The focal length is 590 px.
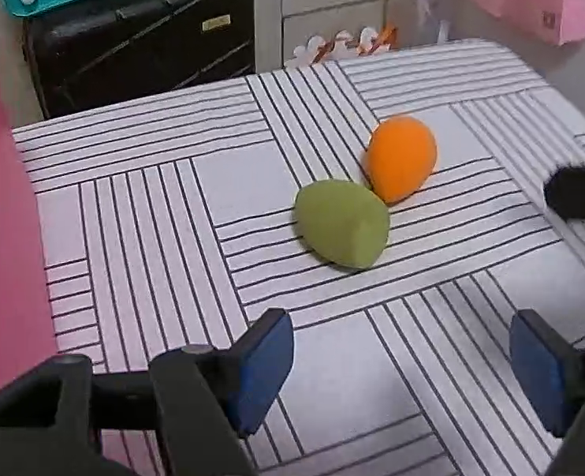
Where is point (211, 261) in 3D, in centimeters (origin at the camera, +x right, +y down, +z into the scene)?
(-4.2, 1.2, 30.4)

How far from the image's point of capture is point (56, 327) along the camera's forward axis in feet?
0.90

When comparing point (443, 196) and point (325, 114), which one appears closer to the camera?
point (443, 196)

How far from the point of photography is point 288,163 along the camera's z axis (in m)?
0.35

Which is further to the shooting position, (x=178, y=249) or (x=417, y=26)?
(x=417, y=26)

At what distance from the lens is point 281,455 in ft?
0.77

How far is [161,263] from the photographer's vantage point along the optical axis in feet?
0.99

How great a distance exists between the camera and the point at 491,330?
10.81 inches

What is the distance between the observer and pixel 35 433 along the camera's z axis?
7.3 centimetres

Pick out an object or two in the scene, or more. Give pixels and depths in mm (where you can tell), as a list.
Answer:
- green sponge [343,225]: 284 mm
- orange sponge [400,158]: 316 mm
- pink box [2,203]

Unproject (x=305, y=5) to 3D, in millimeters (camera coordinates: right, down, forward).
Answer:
(17, -473, 1146)

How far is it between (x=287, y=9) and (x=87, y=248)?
0.95 metres

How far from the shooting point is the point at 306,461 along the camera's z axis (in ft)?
0.76

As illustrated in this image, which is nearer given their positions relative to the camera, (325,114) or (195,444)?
(195,444)

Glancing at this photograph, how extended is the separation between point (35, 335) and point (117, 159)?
0.16 meters

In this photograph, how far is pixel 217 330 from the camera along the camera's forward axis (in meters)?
0.28

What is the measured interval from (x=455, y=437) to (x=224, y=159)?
210 mm

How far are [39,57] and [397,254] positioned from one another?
0.66 meters
